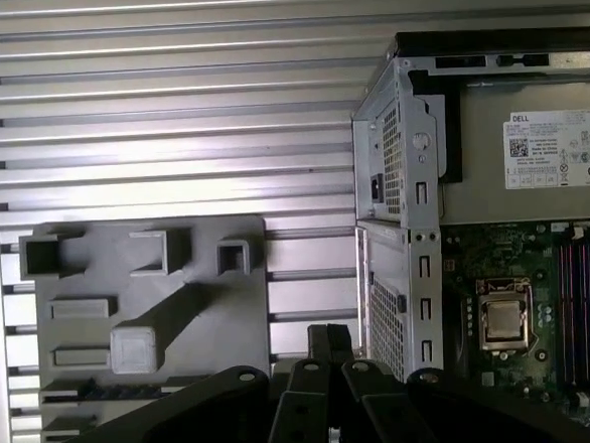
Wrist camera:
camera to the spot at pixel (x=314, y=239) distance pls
I'd say 37.5 cm.
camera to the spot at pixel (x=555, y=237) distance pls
I'd say 36.2 cm.
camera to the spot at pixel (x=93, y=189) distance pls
I'd say 37.6 cm.
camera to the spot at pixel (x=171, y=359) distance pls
I'd say 37.4 cm.
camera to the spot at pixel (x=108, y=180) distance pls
I'd say 37.5 cm.
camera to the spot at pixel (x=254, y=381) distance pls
I'd say 10.5 cm.
